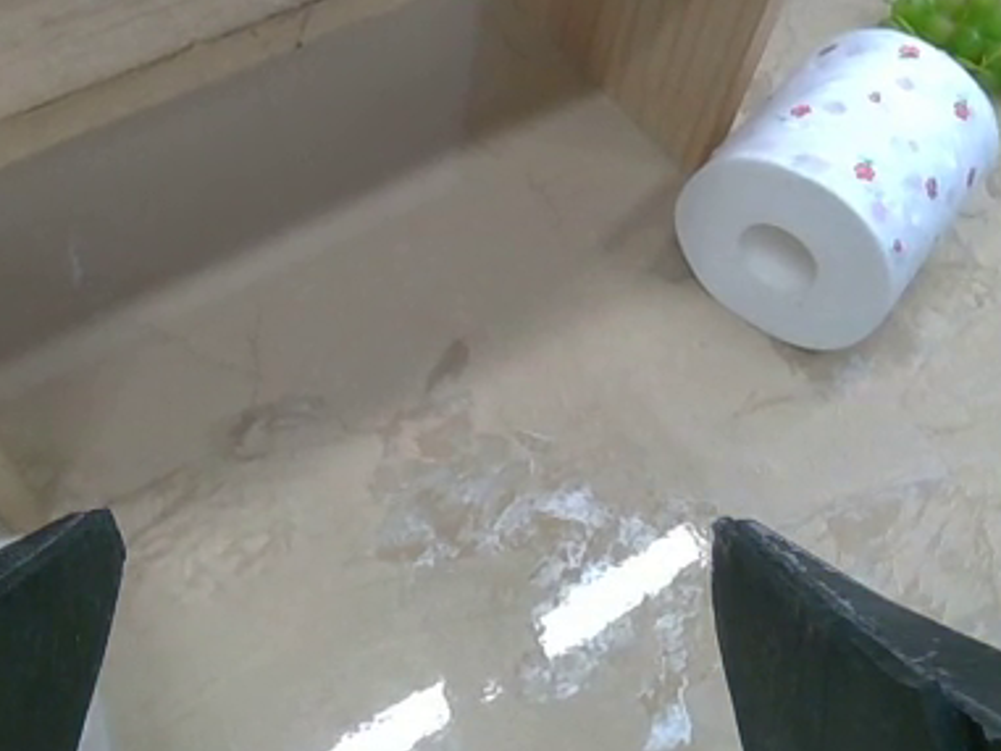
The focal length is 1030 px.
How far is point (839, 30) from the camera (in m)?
0.641
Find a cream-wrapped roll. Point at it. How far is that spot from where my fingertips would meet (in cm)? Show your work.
Where the fingertips would meet: at (412, 540), depth ≈ 14.8 cm
Cream-wrapped roll: at (828, 198), depth ≈ 43.2 cm
Ahead = object depth - fingertip depth = 43.2 - 14.8 = 28.4 cm
Right of the fingertips ≈ 16.0 cm
Down from the fingertips ≈ -9.7 cm
Distance = sqrt(ahead^2 + right^2 + down^2) = sqrt(28.4^2 + 16.0^2 + (-9.7)^2) = 34.0 cm
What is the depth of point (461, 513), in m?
0.452
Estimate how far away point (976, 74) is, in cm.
60.9
